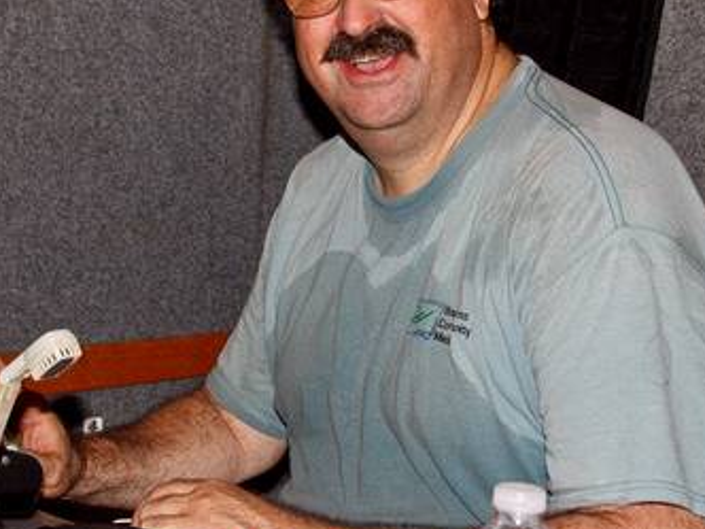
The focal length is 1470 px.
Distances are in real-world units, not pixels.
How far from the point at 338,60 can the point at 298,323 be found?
0.28m

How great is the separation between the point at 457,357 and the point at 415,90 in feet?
0.93

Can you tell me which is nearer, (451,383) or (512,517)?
(512,517)

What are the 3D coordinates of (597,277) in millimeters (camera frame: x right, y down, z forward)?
(203, 10, 1233)

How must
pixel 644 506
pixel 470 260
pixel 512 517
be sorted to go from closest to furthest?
pixel 512 517 < pixel 644 506 < pixel 470 260

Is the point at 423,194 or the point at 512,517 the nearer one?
the point at 512,517

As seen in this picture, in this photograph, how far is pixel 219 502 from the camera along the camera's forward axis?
1.20 metres

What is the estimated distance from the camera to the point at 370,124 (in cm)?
149

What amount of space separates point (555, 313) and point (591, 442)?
12 cm

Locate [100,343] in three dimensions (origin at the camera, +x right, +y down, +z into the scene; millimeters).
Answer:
(-356, 111, 2078)

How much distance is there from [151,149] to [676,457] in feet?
3.65

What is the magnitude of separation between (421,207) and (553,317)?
26 cm

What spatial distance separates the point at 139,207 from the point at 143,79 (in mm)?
182

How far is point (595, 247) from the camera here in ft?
4.10

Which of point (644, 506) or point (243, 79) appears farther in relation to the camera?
point (243, 79)

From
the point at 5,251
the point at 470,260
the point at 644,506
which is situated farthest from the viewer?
the point at 5,251

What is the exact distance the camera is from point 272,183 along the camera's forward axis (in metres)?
2.29

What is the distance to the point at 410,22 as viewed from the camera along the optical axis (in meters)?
1.48

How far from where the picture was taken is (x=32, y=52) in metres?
1.91

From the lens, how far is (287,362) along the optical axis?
5.18ft

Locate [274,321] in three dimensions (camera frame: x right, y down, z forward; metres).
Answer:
(-0.09, 0.06, 1.64)

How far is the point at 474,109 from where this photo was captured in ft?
4.99

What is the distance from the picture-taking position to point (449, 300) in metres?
1.38
